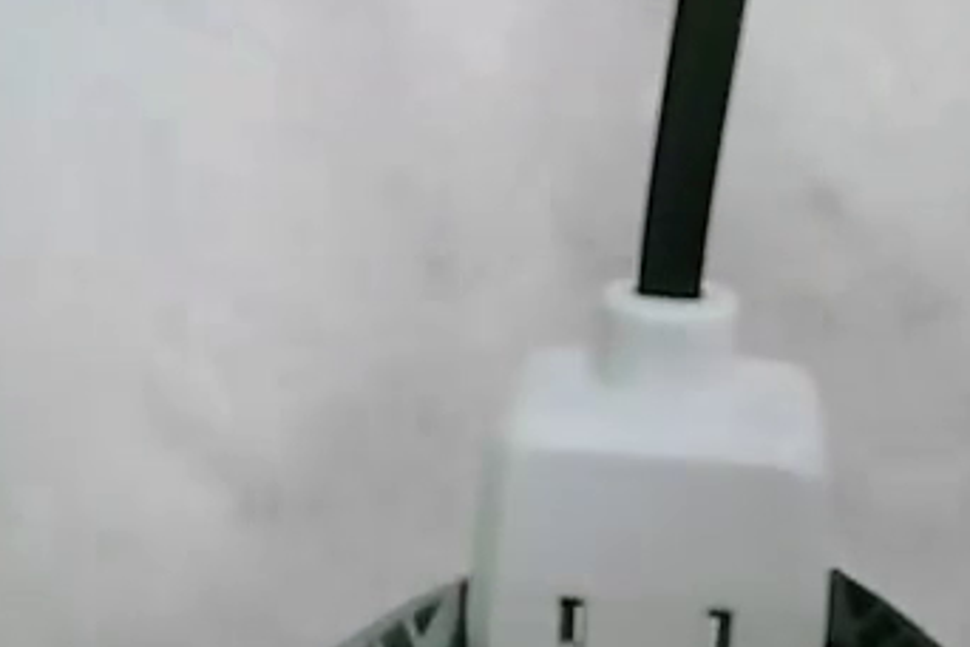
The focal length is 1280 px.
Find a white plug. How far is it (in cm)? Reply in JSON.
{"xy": [648, 588], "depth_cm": 10.6}
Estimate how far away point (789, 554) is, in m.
0.105
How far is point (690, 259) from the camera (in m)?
0.109
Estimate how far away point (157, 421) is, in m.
0.176
